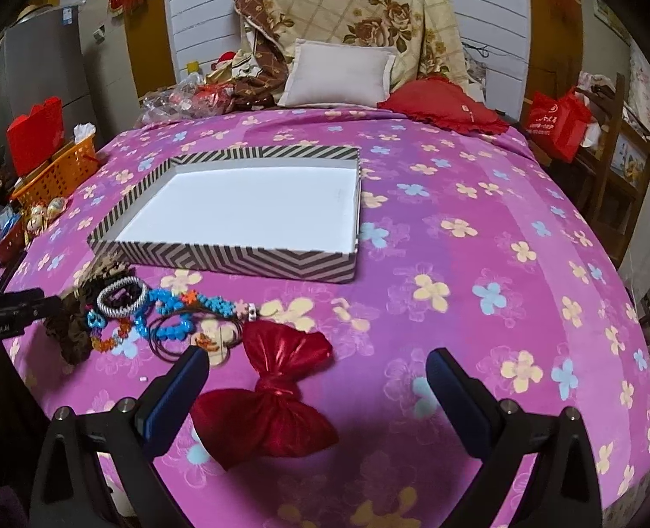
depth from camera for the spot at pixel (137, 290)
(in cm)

roughly 21 centimeters

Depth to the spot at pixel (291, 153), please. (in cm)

roughly 37 centimeters

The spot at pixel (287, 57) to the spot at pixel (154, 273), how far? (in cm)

roughly 107 centimeters

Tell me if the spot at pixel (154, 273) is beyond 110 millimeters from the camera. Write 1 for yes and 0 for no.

1

